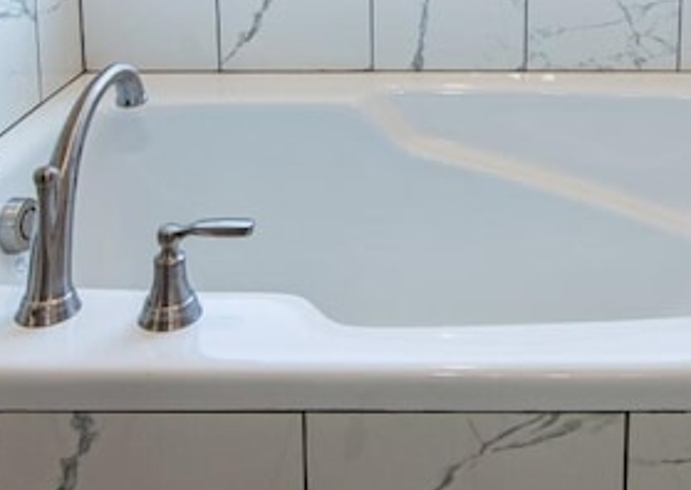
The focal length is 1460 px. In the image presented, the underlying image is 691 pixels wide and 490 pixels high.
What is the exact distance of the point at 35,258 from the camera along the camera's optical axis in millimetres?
1415

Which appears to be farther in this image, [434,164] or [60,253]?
[434,164]

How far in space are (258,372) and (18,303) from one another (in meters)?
0.30

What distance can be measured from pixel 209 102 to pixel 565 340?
1.22 metres

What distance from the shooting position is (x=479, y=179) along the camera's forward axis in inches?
96.5

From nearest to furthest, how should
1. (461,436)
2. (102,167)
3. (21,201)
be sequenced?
(461,436) < (21,201) < (102,167)

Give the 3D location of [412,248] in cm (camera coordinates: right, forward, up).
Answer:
(11, 247, -1)

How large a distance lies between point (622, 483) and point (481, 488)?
0.12 metres

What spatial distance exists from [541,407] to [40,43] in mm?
1375

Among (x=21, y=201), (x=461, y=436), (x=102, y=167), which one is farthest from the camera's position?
(x=102, y=167)

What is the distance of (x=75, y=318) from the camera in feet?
4.63

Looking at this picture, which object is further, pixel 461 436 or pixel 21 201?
pixel 21 201

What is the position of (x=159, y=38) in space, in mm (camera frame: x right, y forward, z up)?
(-330, 2604, 368)

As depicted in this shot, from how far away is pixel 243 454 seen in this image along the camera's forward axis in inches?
51.2

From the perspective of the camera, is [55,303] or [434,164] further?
[434,164]

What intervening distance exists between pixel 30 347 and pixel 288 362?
24 cm

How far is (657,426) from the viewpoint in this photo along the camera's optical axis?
1.27 m

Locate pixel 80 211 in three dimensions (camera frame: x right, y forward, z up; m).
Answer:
(-0.40, 2.26, 0.05)

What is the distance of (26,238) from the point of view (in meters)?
1.86

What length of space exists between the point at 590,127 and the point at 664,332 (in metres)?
1.14

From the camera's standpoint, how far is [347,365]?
4.21 ft

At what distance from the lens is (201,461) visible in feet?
4.28

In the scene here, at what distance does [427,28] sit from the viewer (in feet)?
8.38
